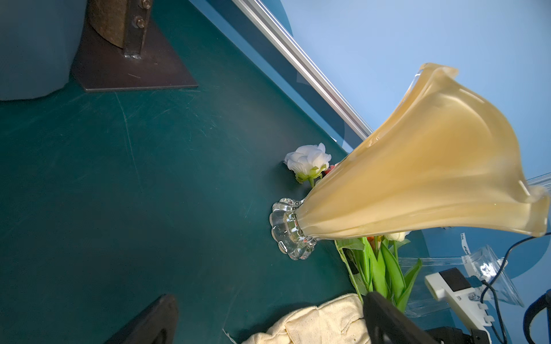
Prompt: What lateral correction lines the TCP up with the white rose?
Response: Right 0.057 meters.

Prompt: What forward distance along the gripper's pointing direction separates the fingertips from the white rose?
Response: 0.224 meters.

